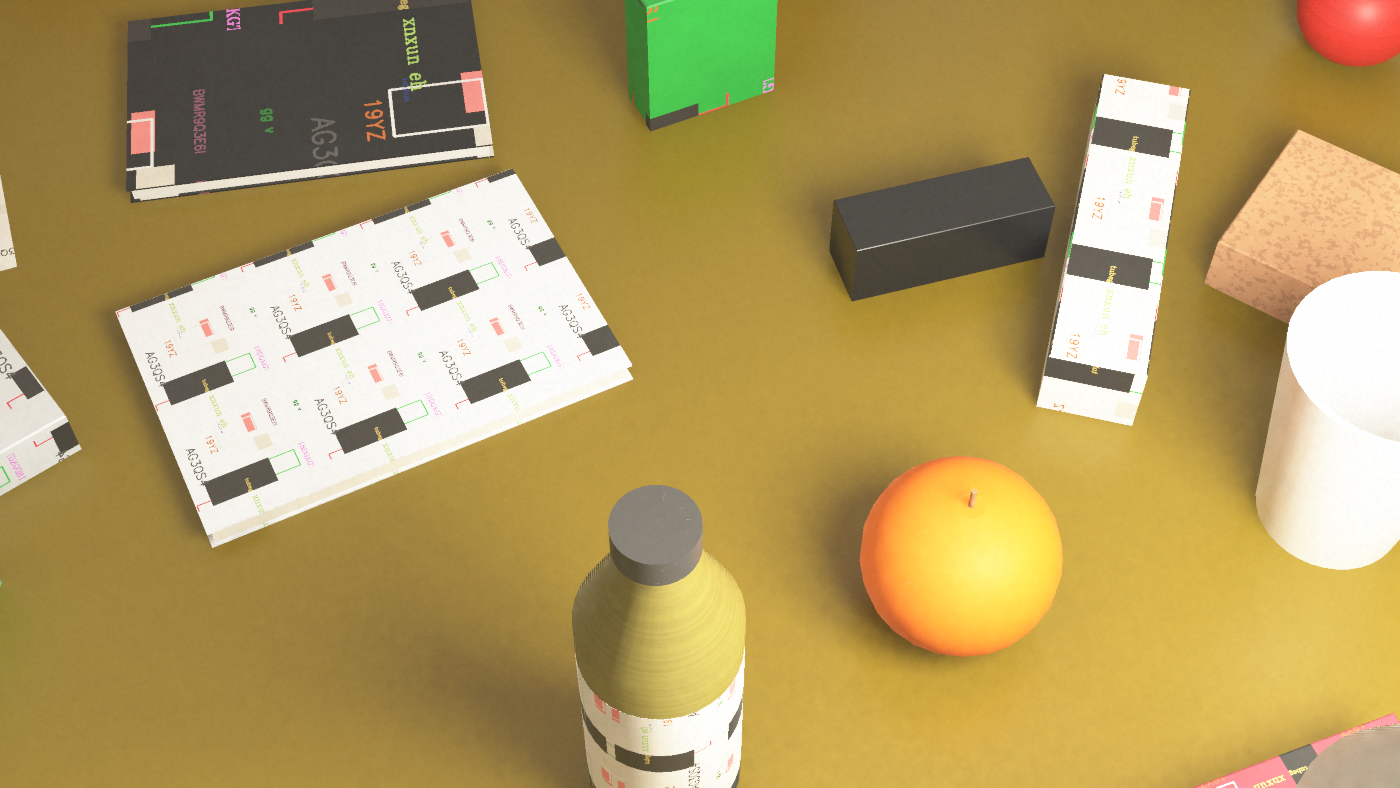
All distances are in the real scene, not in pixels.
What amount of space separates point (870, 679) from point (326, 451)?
0.850 feet

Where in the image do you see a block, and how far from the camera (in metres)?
[940,228], 0.869 metres

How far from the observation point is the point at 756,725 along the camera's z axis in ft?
2.49

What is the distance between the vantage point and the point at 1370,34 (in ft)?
3.11

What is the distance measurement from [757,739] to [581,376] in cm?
19.2

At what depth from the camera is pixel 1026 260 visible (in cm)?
90.6

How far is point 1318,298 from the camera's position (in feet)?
2.48

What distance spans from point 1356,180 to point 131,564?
1.946 ft

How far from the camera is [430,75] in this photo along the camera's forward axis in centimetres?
96.9

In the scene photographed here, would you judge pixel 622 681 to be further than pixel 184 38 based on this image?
No

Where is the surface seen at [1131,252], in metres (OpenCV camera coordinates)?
(0.198, -0.065, 0.859)

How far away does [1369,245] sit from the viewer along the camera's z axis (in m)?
0.87

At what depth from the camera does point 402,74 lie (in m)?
0.97

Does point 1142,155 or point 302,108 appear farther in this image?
point 302,108

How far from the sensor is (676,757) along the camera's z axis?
66.1 centimetres

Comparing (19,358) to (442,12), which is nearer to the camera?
(19,358)

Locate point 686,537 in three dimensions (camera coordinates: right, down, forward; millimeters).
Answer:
(-4, 45, 589)

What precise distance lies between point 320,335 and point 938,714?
0.33 meters

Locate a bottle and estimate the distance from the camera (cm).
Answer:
[660,651], 61.2 cm
